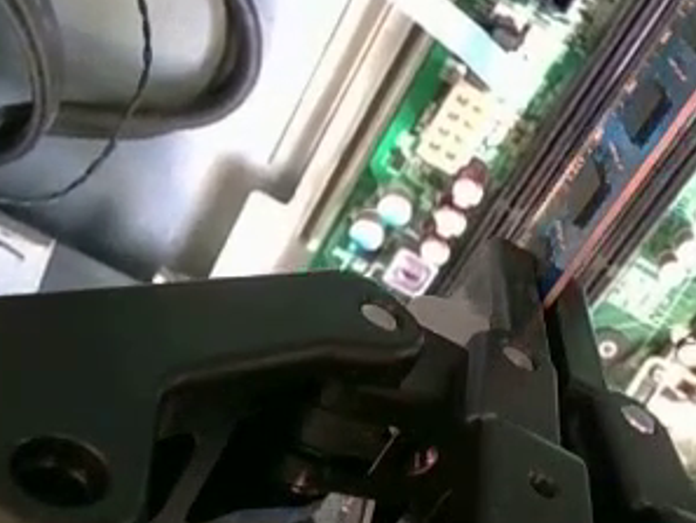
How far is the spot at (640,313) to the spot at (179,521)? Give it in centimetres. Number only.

17.0

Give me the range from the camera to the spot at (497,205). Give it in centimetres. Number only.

22.2

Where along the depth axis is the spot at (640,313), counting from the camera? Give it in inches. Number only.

9.3

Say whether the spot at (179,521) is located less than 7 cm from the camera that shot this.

nope

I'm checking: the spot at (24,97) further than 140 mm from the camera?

yep

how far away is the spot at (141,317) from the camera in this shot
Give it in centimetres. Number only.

9.3

